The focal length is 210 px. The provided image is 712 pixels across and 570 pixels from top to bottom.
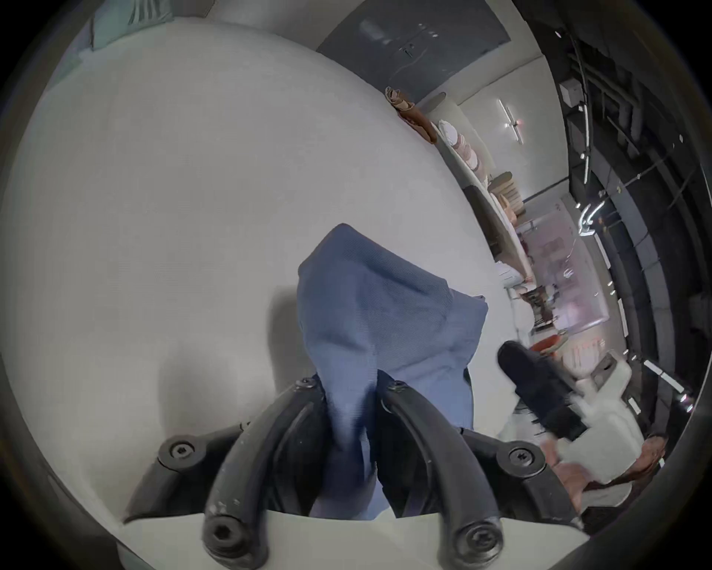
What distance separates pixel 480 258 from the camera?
552 mm

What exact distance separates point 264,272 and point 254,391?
0.082 metres

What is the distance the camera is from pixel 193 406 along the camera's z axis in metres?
0.083

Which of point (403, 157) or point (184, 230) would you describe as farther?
point (403, 157)

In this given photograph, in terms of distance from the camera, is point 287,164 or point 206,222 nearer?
point 206,222

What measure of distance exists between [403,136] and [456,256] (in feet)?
1.481

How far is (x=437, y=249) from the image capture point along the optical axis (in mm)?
351

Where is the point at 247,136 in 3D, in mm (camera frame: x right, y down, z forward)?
(-118, -162, 173)

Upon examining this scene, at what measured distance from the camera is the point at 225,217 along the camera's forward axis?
13.6cm

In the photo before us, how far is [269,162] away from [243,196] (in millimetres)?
59

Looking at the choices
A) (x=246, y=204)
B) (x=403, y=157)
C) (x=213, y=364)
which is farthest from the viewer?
(x=403, y=157)

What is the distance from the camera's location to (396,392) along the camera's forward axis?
80 millimetres

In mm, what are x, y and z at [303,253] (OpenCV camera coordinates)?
(-44, -26, 171)

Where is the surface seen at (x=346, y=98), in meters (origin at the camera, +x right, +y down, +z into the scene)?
(-0.027, -0.485, 0.411)

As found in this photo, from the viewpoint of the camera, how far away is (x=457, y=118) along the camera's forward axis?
2044mm

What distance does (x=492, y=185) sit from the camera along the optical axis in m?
3.460

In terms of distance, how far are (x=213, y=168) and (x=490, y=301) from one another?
0.617m

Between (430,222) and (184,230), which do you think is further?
(430,222)

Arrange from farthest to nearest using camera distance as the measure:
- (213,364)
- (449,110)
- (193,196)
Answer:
(449,110)
(193,196)
(213,364)

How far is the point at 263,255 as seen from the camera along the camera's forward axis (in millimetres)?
148

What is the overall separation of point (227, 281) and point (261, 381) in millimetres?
69

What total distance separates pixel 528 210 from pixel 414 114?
19.579 ft

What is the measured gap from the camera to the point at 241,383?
108 millimetres
